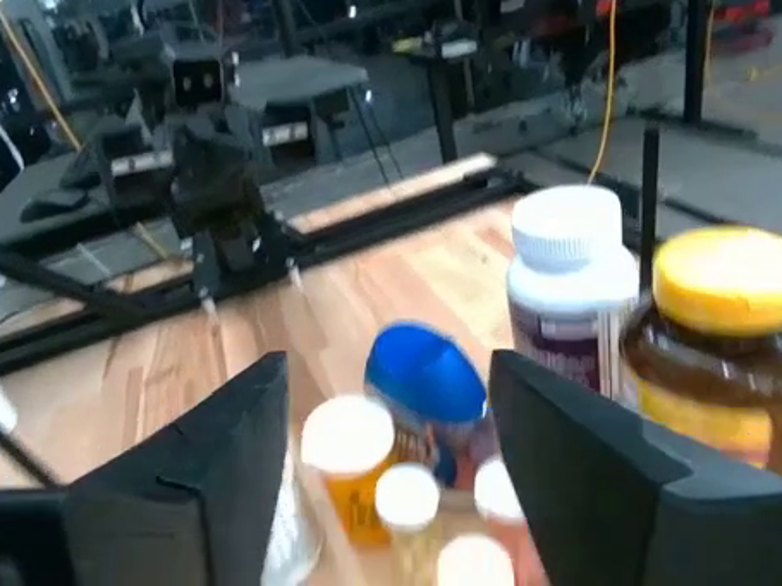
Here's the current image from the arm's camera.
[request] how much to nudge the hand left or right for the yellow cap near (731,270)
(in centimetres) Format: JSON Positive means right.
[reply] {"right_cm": 12.0}
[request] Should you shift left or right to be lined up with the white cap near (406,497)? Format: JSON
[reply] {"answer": "right"}
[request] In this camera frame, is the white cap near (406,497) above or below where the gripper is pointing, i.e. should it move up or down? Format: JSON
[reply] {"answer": "down"}
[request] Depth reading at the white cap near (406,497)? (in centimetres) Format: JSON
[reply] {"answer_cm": 23.0}
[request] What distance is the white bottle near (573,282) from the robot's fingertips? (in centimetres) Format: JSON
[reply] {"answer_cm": 17.9}
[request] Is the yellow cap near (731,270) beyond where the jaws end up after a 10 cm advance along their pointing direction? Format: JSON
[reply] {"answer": false}
